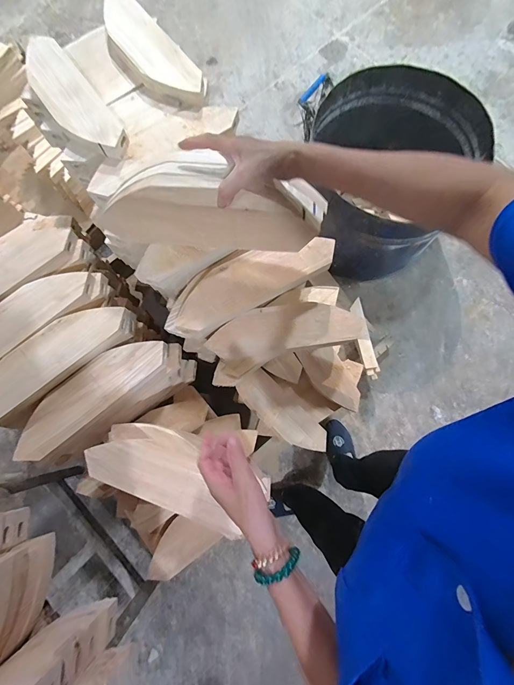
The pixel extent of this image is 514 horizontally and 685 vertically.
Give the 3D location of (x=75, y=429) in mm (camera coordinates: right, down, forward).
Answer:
(-326, 157, 571)

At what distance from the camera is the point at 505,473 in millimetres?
194

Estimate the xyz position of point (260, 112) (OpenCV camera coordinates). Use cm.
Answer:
(1.6, -105.8, 146.5)

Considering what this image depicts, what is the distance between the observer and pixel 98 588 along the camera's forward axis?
107.0 centimetres

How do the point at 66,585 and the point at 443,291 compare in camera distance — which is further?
the point at 443,291

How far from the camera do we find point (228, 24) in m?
1.568

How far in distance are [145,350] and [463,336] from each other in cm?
121.0

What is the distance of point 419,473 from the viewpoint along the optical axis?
0.263m

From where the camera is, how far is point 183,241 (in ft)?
1.713

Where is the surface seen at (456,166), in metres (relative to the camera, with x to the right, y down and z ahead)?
(0.190, -0.167, 0.303)

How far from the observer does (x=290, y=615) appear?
324 mm

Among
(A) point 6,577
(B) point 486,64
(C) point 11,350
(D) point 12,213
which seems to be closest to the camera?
(A) point 6,577

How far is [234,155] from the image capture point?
1.307 feet

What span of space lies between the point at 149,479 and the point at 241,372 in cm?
27.6

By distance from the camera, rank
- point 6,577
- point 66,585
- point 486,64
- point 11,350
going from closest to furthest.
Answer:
point 6,577
point 11,350
point 66,585
point 486,64

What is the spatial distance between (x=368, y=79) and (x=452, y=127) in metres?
0.328

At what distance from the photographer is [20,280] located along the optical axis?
0.623 m

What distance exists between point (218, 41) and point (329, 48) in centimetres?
54.0

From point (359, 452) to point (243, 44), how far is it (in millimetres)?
1927

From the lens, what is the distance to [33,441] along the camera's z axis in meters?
0.563

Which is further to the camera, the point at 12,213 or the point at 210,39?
the point at 210,39

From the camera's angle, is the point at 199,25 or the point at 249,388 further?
the point at 199,25

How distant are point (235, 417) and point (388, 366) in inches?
29.34
